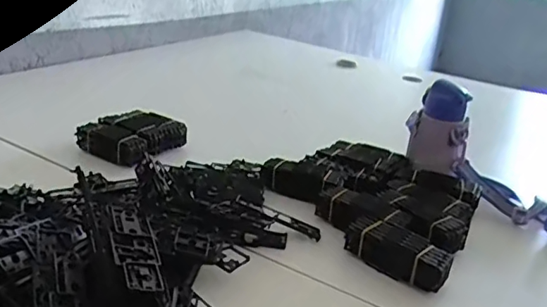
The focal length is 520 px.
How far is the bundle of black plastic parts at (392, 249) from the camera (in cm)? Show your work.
Edges: (347, 229), (448, 276)
Real size ≈ 13.9 cm
Apparent size = sqrt((448 - 347)^2 + (276 - 229)^2) = 111 px
Depth = focal length * real size / apparent size = 520 * 13.9 / 111 = 65.1 cm
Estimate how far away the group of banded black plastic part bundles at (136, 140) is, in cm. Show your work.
Edges: (81, 148), (187, 127)
Real size ≈ 18.7 cm
Apparent size = sqrt((187 - 81)^2 + (148 - 127)^2) = 108 px
Depth = focal length * real size / apparent size = 520 * 18.7 / 108 = 90.0 cm
